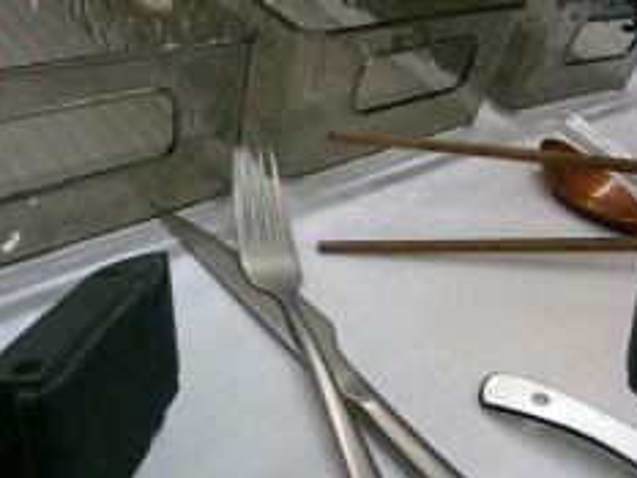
Depth reading at the steel fork at pixel 272,255 (meters)? Reply in plain English.
The distance between the lens and the steel fork at pixel 272,255 is 0.245 meters.
Depth reading at the spot at 425,310 (meters)? Reply in plain English.
Measured from the camera, the spot at 425,310 is 0.241 meters away.
How far away from the viewer does the spot at 591,222 sit (meters)? Reply in plain English.
The distance from the camera to the spot at 591,222 is 0.307 meters.
Could you tell me how far apart the steel fork at pixel 272,255 and the spot at 231,391 really are (meters)? Reply in plain English.
The vector from the steel fork at pixel 272,255 to the spot at 231,391 has a length of 0.065 meters.
So which is further, the spot at 567,427 or the spot at 296,15? Reply in plain English.
From the camera's viewpoint, the farther of the spot at 567,427 and the spot at 296,15 is the spot at 296,15.
Could you work out the distance between the spot at 203,413 and the spot at 567,427 (meters)? Reply in plain English.
The estimated distance from the spot at 567,427 to the spot at 203,413 is 0.121 meters.
